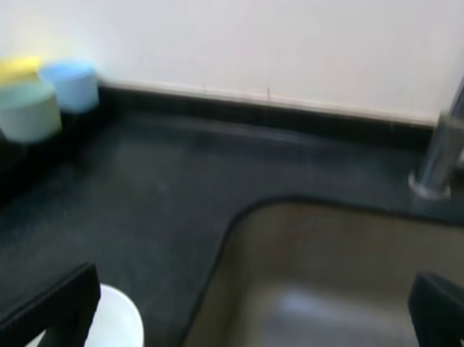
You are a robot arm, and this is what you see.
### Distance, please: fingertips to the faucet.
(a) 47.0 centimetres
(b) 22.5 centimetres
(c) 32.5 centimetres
(c) 32.5 centimetres

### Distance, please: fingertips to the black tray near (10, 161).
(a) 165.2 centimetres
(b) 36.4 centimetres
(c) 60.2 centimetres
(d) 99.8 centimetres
(b) 36.4 centimetres

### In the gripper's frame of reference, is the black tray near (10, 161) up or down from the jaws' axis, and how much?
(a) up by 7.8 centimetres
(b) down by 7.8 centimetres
(b) down by 7.8 centimetres

